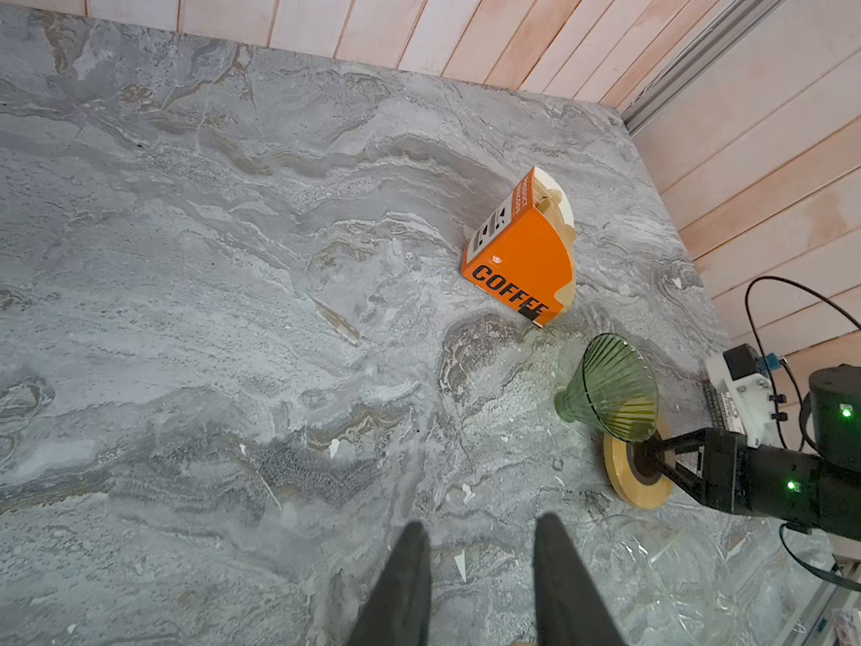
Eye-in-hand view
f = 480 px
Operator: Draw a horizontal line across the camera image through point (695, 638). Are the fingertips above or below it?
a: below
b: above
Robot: b
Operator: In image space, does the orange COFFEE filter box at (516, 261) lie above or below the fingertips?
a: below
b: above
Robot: b
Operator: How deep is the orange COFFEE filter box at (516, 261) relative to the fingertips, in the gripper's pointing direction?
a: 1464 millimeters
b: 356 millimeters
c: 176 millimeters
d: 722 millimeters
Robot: b
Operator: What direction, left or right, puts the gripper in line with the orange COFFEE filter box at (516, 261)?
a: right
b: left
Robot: a
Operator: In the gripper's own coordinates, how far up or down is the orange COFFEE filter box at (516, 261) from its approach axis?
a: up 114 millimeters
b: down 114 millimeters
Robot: b
